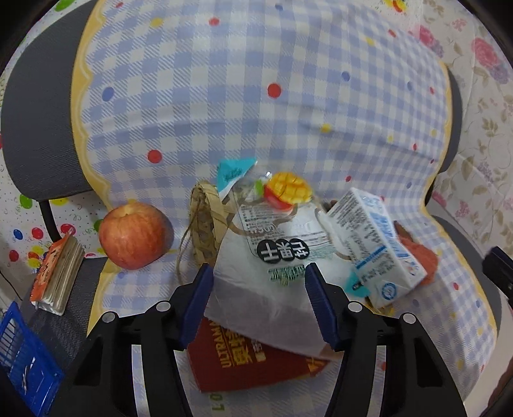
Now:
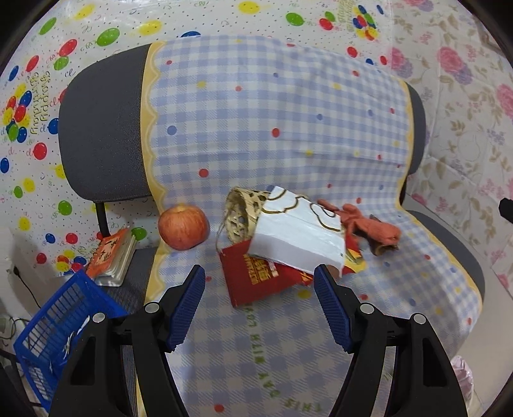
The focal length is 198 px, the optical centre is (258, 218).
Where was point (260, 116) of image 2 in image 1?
[249, 62]
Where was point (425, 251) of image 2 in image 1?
[453, 277]
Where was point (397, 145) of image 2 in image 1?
[434, 135]
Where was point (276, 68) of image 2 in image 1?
[279, 0]
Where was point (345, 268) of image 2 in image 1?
hidden
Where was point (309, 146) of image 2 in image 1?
[326, 119]
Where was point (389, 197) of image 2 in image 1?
[415, 197]
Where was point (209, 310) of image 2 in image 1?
hidden
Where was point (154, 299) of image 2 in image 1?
hidden
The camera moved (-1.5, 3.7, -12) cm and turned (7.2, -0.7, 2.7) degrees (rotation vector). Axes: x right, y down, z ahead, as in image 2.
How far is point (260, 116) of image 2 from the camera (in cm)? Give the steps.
Match in image 1: (249, 62)
Lens distortion: too large to triangulate
Depth: about 26.8 cm
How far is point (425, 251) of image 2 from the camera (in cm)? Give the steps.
Match in image 1: (453, 277)
Lens distortion: too large to triangulate
Depth: about 29.2 cm
